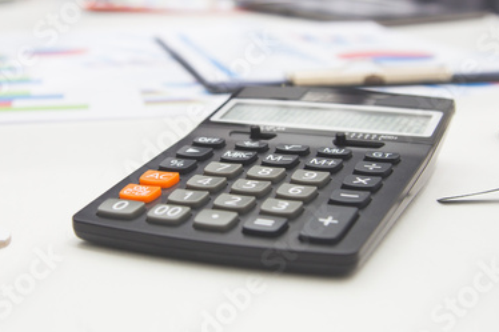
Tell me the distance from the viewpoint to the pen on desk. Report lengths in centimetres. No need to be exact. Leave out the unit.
75
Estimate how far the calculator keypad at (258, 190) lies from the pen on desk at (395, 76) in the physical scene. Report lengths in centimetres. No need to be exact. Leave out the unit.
26
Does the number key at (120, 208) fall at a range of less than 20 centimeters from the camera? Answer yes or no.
no
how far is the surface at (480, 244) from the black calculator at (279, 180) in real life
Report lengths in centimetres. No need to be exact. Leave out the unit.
10
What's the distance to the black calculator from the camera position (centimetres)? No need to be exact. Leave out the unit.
52
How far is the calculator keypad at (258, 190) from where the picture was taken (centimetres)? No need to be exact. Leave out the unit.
51
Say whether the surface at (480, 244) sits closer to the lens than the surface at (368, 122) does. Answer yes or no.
yes
